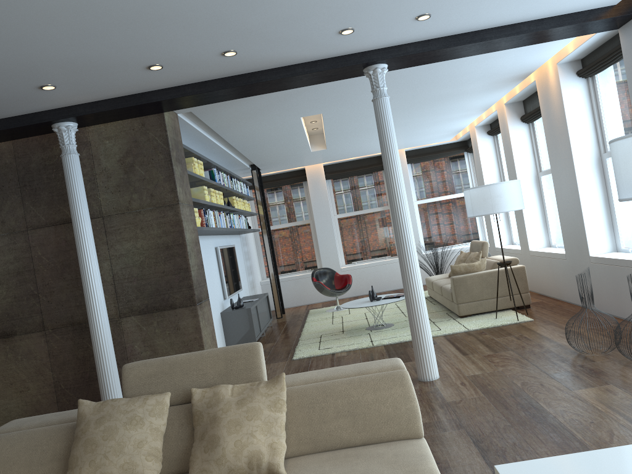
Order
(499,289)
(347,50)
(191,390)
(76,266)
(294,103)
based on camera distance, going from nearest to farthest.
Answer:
(191,390) < (347,50) < (76,266) < (294,103) < (499,289)

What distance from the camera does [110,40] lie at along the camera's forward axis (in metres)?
3.68

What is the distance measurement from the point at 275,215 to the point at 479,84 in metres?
6.50

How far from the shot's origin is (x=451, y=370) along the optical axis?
515 centimetres

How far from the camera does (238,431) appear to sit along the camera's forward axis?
2.64 m

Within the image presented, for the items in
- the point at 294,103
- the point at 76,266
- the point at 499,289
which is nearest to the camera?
the point at 76,266

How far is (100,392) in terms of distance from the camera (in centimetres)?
508

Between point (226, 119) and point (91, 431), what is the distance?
14.4 feet

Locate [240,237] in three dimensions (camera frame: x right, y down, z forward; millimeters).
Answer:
(-1468, 18, 10626)

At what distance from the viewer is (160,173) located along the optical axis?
17.5 ft

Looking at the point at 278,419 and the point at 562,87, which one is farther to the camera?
the point at 562,87

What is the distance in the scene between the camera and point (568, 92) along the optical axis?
21.4 feet

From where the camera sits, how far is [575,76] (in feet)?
21.4

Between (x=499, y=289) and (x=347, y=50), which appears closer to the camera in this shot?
(x=347, y=50)

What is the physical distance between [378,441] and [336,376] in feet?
1.36

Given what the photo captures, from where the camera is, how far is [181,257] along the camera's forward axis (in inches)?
210

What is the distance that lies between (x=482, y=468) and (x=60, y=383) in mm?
4146

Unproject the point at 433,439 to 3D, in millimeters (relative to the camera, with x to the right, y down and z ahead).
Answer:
(780, 1345, 3632)

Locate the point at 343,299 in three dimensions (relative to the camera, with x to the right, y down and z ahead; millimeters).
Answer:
(604, 1365, 12041)

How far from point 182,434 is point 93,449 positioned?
43cm

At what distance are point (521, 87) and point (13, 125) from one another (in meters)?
6.38

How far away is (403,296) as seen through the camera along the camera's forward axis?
776 centimetres

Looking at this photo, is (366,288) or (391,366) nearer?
(391,366)
